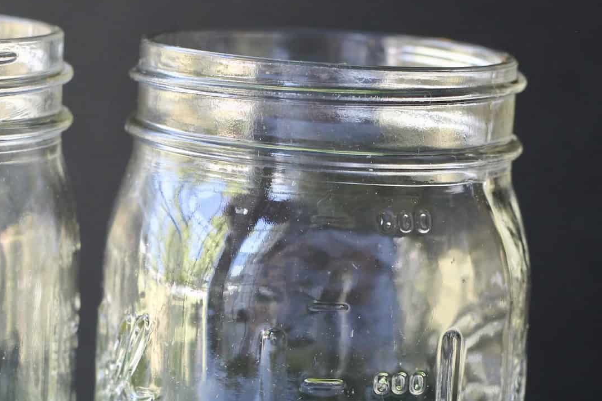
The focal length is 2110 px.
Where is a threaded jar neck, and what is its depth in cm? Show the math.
Position in the image: (327, 92)
Opposite edges: (138, 83), (514, 98)
Apparent size = √((514 − 138)² + (98 − 83)²) = 376 px
Actual size ≈ 8.3 cm
Distance = focal length × actual size / apparent size = 2110 × 8.3 / 376 = 46.6 cm
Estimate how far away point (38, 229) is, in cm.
49.2
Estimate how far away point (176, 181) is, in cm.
48.4
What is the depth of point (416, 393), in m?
0.477
